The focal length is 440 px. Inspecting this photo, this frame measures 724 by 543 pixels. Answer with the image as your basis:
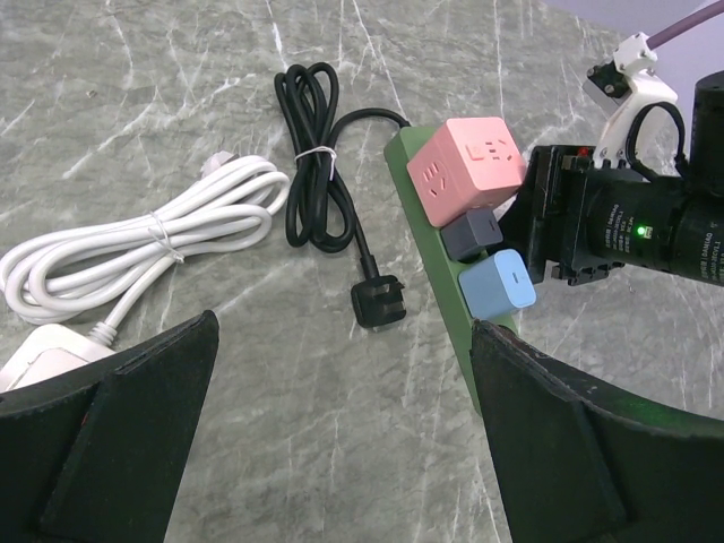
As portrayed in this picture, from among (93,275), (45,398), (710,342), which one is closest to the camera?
(45,398)

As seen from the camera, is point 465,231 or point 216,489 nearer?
point 216,489

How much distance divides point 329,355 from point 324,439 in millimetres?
56

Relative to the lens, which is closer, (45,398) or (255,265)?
(45,398)

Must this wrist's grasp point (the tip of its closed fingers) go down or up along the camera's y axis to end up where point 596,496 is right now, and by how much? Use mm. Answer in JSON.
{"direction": "down", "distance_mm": 17}

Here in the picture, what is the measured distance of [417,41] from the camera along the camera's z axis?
1.546ft

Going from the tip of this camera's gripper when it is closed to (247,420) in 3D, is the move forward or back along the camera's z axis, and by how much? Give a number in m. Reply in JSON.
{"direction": "forward", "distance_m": 0.126}

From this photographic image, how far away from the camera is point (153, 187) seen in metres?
0.298

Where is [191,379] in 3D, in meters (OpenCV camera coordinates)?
(-0.048, 0.030, 0.127)

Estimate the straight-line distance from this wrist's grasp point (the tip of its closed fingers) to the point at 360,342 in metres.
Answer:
0.180

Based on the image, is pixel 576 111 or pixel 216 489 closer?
pixel 216 489

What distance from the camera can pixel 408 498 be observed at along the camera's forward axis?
30.4 centimetres

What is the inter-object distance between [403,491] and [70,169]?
1.001 ft

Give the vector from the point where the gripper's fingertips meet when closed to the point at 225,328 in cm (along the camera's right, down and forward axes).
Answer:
(-8.2, 1.8, 13.9)

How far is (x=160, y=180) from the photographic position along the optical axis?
0.989ft

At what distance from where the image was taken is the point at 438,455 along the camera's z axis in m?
0.324

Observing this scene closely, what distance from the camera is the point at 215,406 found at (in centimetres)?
27.0

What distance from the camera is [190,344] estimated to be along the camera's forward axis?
4.96 inches

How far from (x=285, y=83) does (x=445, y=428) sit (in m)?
0.291

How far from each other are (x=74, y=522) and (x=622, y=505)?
9.0 cm

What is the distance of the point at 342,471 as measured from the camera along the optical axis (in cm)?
29.1

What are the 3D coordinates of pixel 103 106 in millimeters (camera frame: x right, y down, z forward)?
(-177, -115, 301)

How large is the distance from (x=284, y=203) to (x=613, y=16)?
66.1cm

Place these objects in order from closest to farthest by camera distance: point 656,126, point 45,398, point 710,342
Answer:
point 45,398
point 656,126
point 710,342

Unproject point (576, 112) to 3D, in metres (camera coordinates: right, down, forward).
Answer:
(0.277, -0.207, 0.563)

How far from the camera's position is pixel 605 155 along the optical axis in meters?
0.293

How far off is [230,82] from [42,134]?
5.46 inches
